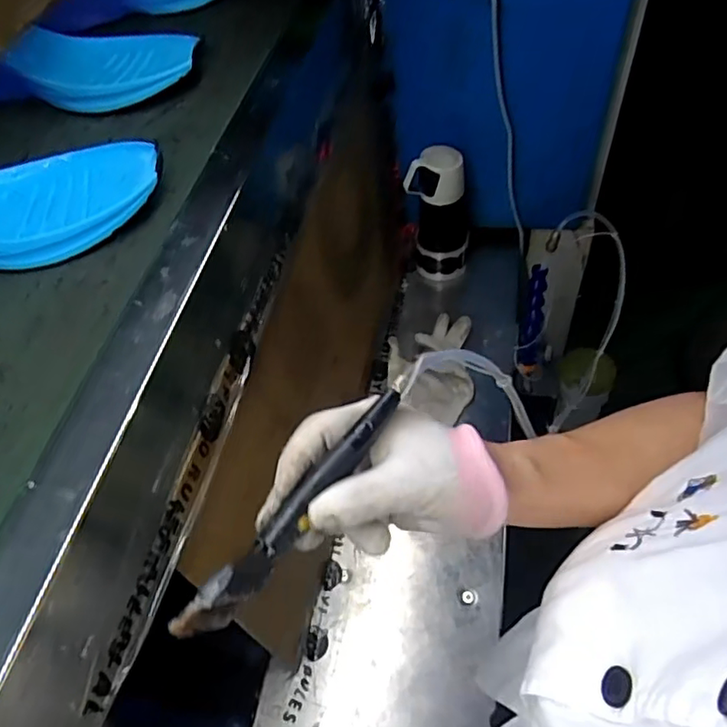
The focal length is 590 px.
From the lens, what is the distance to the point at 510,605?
0.66 metres

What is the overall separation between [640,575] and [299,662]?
1.483 feet

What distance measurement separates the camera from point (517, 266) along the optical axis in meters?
1.02

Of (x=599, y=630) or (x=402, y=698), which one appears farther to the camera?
(x=402, y=698)

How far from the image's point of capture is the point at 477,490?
0.31m

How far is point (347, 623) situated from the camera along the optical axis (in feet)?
2.13

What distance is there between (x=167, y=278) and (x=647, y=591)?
0.33 metres

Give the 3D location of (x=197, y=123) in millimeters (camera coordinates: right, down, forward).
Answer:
(-145, -210, 519)

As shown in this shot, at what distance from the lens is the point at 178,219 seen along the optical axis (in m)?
0.43

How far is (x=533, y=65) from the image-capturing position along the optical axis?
835 millimetres

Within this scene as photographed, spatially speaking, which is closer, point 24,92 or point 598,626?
point 598,626

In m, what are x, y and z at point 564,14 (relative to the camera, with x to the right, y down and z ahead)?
(0.256, -0.445, 0.758)

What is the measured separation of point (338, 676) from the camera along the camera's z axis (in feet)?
2.03

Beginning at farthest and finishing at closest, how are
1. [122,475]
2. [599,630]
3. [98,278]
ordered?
[122,475] → [98,278] → [599,630]

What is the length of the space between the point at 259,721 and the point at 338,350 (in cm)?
39.4

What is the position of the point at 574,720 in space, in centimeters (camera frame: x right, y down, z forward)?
(9.8, 16.6, 27.6)

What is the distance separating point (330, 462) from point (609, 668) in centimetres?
16.1

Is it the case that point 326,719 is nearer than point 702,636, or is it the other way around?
point 702,636

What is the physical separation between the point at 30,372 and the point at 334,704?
0.45 m

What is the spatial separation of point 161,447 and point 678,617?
71.6 centimetres

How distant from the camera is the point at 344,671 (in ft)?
2.04

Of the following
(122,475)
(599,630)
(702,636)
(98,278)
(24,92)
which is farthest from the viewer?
(122,475)

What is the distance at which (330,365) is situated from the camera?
695mm
